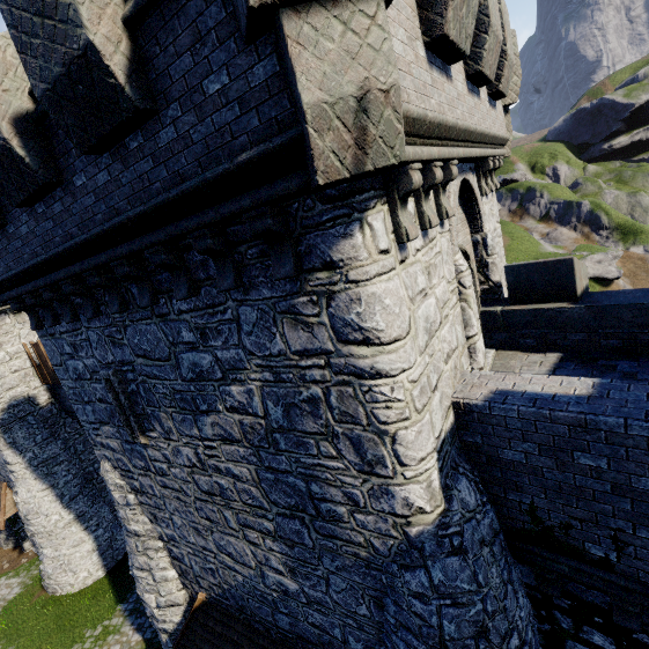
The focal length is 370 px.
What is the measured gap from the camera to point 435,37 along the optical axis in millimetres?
4438

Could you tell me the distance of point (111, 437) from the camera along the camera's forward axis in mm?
9205

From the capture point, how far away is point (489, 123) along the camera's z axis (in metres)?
8.49

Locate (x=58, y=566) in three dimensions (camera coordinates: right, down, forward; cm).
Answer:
(-1304, 1182, 1750)

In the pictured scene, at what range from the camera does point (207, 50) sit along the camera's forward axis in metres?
3.45

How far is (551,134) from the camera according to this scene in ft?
223

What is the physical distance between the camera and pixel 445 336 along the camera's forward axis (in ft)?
19.5

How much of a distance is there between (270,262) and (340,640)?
289 inches

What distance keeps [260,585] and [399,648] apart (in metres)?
3.37

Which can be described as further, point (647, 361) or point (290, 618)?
point (290, 618)

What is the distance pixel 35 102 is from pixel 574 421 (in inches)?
336

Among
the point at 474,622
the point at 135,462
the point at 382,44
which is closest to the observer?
the point at 382,44

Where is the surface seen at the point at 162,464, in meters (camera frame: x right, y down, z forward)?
(-3.71, 3.19, 8.27)

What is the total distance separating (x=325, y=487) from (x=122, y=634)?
1631 cm

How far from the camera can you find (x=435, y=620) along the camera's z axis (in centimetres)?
512

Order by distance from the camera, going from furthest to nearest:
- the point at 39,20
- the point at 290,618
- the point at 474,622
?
1. the point at 290,618
2. the point at 474,622
3. the point at 39,20

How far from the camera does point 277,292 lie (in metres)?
4.75

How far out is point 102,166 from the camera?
4809mm

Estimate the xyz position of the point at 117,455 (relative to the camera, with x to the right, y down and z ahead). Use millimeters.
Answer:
(-5431, 3418, 9426)

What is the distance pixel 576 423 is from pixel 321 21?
205 inches

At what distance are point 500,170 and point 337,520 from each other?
72.3m

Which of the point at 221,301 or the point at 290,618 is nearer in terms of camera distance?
the point at 221,301

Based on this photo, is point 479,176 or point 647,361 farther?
point 479,176
